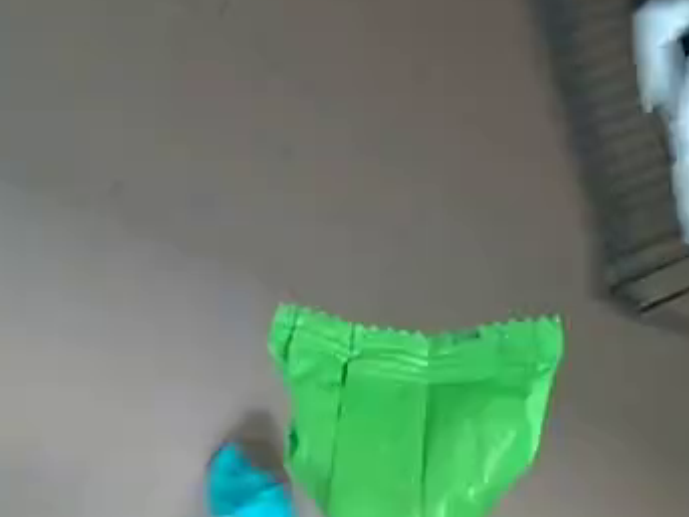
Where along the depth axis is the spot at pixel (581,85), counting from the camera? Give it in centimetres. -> 48.1 centimetres
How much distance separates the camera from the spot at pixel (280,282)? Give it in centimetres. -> 49.1 centimetres
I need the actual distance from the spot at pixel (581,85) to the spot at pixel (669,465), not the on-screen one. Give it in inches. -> 11.4 inches
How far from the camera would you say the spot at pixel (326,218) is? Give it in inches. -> 19.1 inches
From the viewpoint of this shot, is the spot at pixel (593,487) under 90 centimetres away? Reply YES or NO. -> YES
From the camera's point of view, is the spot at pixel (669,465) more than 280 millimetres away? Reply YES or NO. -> YES
